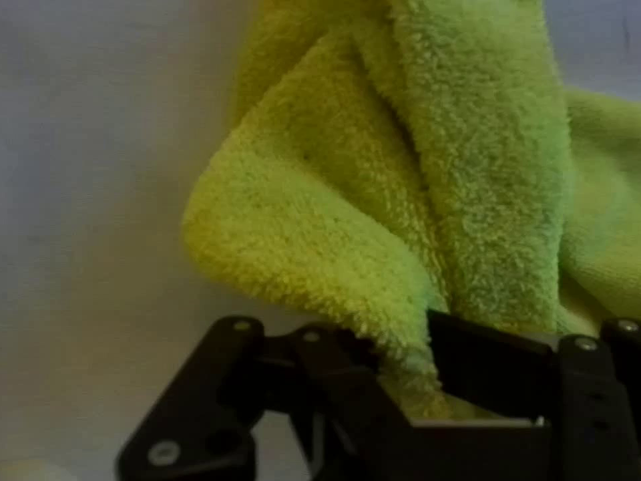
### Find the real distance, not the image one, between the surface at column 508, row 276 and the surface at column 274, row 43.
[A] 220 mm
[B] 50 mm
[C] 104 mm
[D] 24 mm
[C] 104 mm

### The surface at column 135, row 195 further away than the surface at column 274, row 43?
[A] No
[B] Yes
[B] Yes

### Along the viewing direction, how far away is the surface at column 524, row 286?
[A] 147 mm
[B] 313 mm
[A] 147 mm

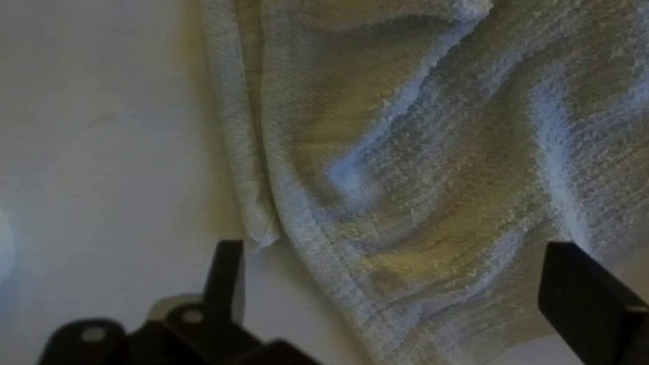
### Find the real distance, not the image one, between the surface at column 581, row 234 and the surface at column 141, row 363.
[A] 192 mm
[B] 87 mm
[A] 192 mm

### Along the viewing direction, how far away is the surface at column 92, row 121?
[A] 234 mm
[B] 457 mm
[A] 234 mm

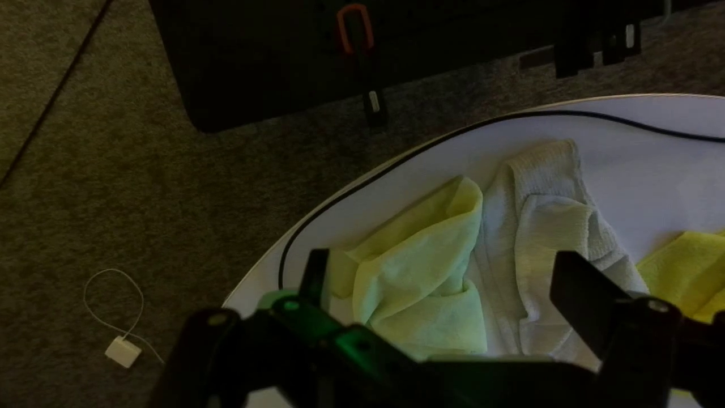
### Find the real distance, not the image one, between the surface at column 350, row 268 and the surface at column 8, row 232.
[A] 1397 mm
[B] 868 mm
[A] 1397 mm

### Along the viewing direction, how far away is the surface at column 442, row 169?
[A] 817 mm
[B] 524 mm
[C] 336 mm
[B] 524 mm

